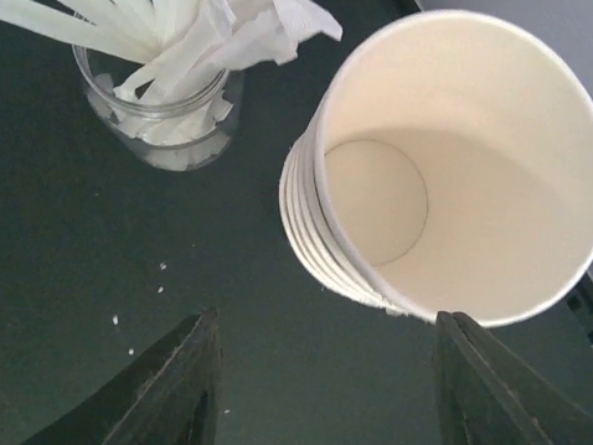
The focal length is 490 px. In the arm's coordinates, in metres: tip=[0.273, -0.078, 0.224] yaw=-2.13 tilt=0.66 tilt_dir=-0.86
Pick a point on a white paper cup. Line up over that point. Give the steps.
White paper cup: pixel (447, 180)
Going straight down, the gripper lands at: (249, 281)
Gap right in the picture ≈ 0.080 m
Gap up in the picture ≈ 0.050 m
Picture right, in the arm's axes = (cos(yaw), sin(yaw)) = (cos(-2.13), sin(-2.13)) = (-0.531, -0.848)
Picture up, in the arm's axes = (-sin(yaw), cos(yaw)) = (0.848, -0.531)
Move = gap right × picture right + gap up × picture up = 0.080 × (-0.531, -0.848) + 0.050 × (0.848, -0.531) = (0.000, -0.094) m
Goal = tip + move = (0.273, -0.078) + (0.000, -0.094) = (0.273, -0.172) m
Length of the move = √(0.000² + (-0.094)²) = 0.094 m
Lined up already (within 0.02 m)? 0.094 ≥ 0.02, so no
